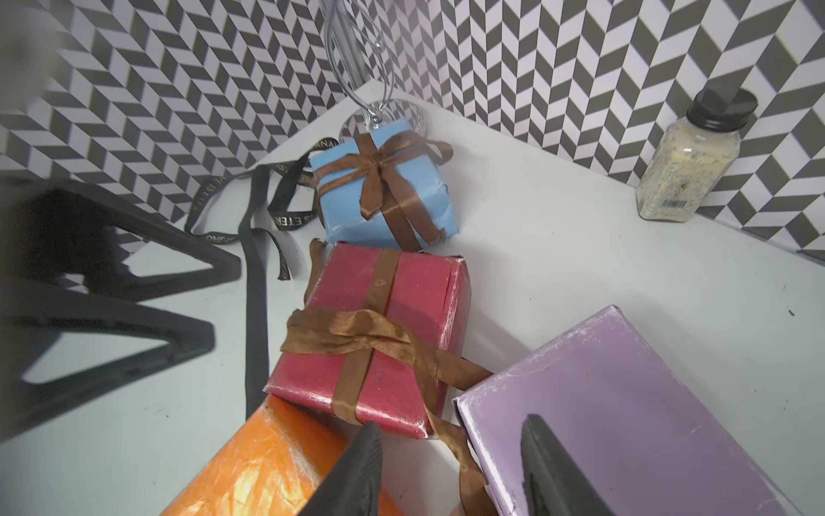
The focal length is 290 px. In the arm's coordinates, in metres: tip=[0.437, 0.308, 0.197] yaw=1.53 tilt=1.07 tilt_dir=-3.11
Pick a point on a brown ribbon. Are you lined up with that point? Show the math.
Brown ribbon: at (388, 192)
Going straight down, the gripper lands at: (461, 457)
Offset right in the picture: about -0.062 m
Offset up in the picture: about 0.224 m
Picture right, in the arm's axes = (cos(yaw), sin(yaw)) = (cos(1.53), sin(1.53)) = (0.041, 0.999)
Picture up, in the arm's axes = (-sin(yaw), cos(yaw)) = (-0.999, 0.041)
Move = offset right * picture right + offset up * picture up = -0.062 * (0.041, 0.999) + 0.224 * (-0.999, 0.041) = (-0.226, -0.053) m
Goal = tip + move = (0.437, 0.308) + (-0.226, -0.053) = (0.211, 0.255) m
Distance to move = sqrt((-0.226)^2 + (-0.053)^2) = 0.232 m
Lined up (within 0.02 m)? 0.232 >= 0.02, so no
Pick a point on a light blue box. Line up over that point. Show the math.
Light blue box: at (348, 228)
Going straight down, the gripper lands at: (461, 457)
Offset right in the picture: about -0.105 m
Offset up in the picture: about 0.189 m
Picture right, in the arm's axes = (cos(yaw), sin(yaw)) = (cos(1.53), sin(1.53)) = (0.041, 0.999)
Picture up, in the arm's axes = (-sin(yaw), cos(yaw)) = (-0.999, 0.041)
Move = offset right * picture right + offset up * picture up = -0.105 * (0.041, 0.999) + 0.189 * (-0.999, 0.041) = (-0.193, -0.097) m
Goal = tip + move = (0.437, 0.308) + (-0.193, -0.097) = (0.244, 0.211) m
Distance to move = sqrt((-0.193)^2 + (-0.097)^2) = 0.216 m
Lined up before moving (within 0.02 m)? 0.216 >= 0.02, so no
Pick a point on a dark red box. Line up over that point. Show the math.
Dark red box: at (428, 305)
Going straight down, the gripper lands at: (461, 457)
Offset right in the picture: about -0.020 m
Offset up in the picture: about 0.097 m
Picture right, in the arm's axes = (cos(yaw), sin(yaw)) = (cos(1.53), sin(1.53)) = (0.041, 0.999)
Picture up, in the arm's axes = (-sin(yaw), cos(yaw)) = (-0.999, 0.041)
Move = offset right * picture right + offset up * picture up = -0.020 * (0.041, 0.999) + 0.097 * (-0.999, 0.041) = (-0.098, -0.016) m
Goal = tip + move = (0.437, 0.308) + (-0.098, -0.016) = (0.339, 0.292) m
Distance to move = sqrt((-0.098)^2 + (-0.016)^2) = 0.099 m
Lined up before moving (within 0.02 m)? 0.099 >= 0.02, so no
